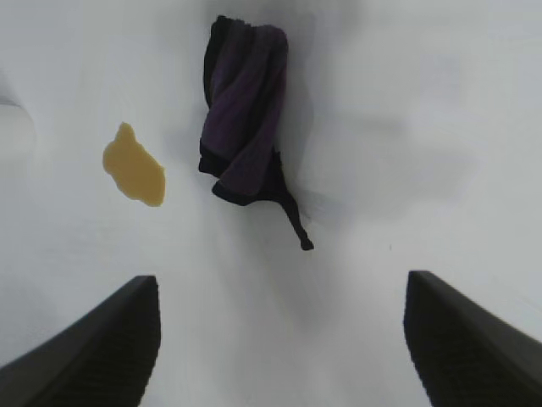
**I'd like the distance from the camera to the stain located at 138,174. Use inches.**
13.8

